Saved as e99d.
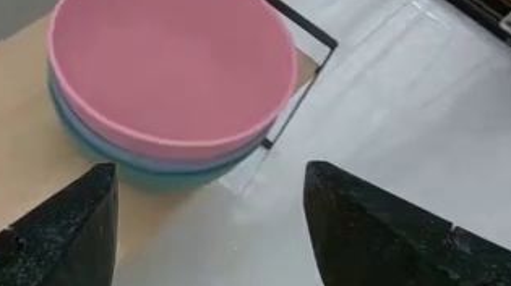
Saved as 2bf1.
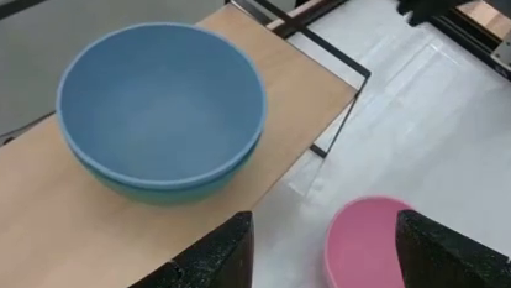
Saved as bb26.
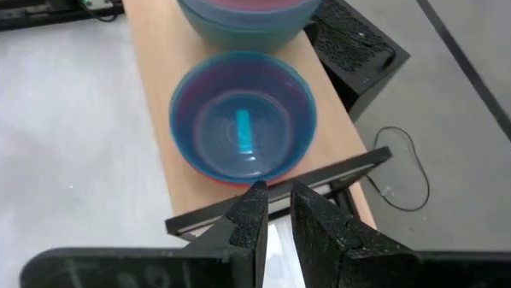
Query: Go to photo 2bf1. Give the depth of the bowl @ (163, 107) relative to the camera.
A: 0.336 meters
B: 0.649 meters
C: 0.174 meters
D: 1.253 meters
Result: A
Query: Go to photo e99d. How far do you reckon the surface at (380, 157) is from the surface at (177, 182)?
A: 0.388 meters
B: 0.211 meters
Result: A
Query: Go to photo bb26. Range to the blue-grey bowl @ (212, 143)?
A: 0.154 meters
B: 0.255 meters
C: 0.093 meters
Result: B
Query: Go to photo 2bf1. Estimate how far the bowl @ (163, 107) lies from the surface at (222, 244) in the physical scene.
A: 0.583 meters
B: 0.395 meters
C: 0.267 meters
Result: C
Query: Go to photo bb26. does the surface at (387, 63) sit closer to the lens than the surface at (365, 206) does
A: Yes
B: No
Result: B
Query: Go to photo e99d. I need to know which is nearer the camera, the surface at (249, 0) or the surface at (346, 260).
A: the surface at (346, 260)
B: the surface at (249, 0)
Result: A
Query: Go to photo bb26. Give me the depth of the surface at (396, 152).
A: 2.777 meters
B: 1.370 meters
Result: B
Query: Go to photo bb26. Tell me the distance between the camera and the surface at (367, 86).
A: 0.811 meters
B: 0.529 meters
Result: A
